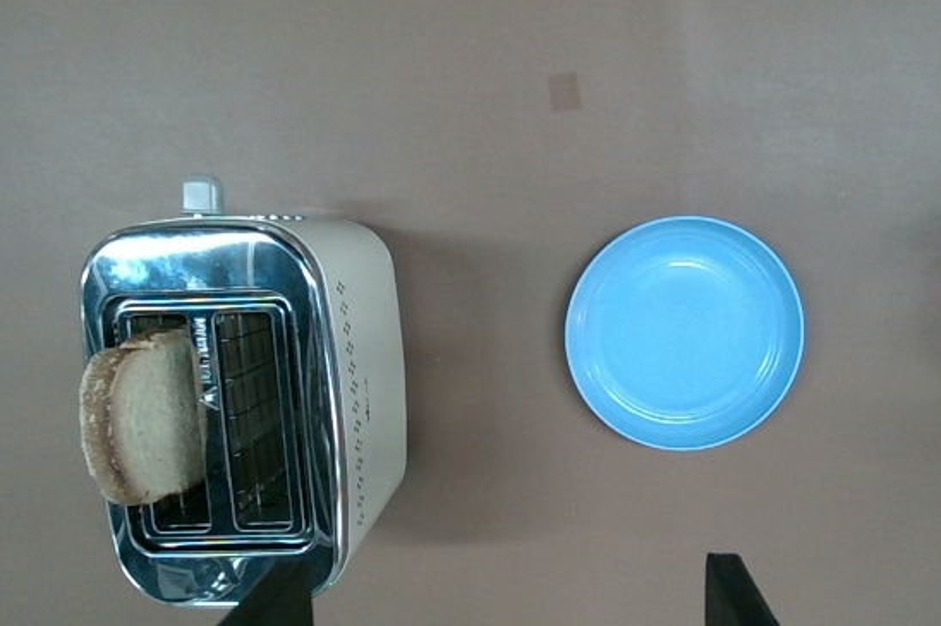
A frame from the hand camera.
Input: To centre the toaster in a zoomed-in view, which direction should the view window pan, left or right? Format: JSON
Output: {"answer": "left"}
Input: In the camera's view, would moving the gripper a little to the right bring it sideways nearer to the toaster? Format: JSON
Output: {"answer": "no"}
